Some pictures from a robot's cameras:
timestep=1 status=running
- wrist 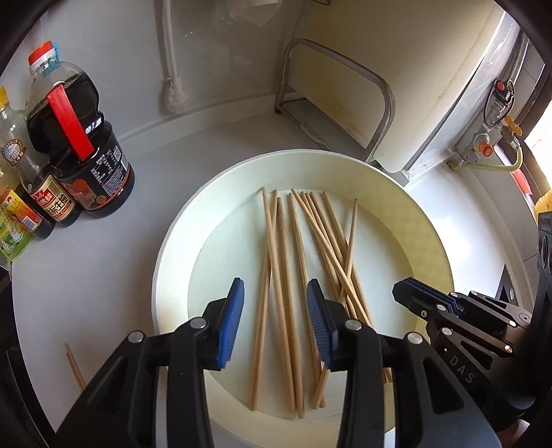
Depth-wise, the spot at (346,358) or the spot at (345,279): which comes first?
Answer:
spot at (346,358)
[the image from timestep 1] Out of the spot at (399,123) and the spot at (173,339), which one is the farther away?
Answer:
spot at (399,123)
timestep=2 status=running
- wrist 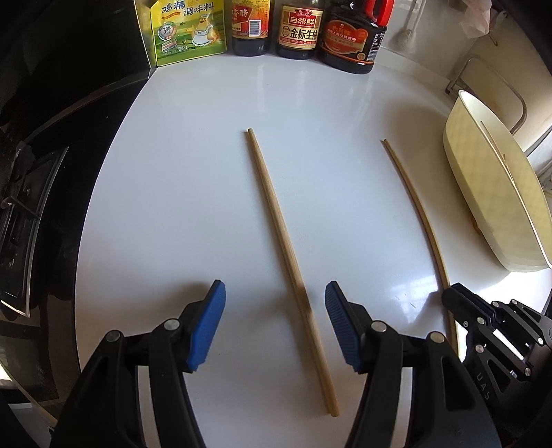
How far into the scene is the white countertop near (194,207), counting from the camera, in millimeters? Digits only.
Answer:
149
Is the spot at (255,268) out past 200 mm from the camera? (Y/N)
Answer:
N
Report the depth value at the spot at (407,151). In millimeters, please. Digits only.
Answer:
194
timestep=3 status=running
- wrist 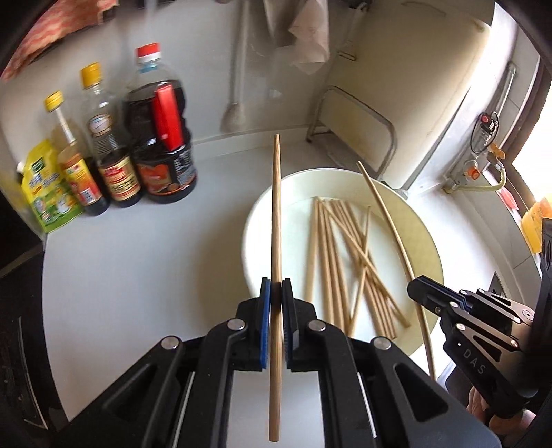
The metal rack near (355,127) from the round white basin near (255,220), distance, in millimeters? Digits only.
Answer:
282
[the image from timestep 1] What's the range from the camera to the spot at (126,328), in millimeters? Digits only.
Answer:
180
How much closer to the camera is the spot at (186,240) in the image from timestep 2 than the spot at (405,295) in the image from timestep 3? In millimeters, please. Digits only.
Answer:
130
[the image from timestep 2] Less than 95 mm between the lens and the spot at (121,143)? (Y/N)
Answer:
N
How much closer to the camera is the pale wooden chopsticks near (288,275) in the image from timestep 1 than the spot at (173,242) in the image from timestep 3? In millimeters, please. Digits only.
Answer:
93
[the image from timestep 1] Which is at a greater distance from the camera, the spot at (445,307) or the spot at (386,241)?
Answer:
spot at (386,241)
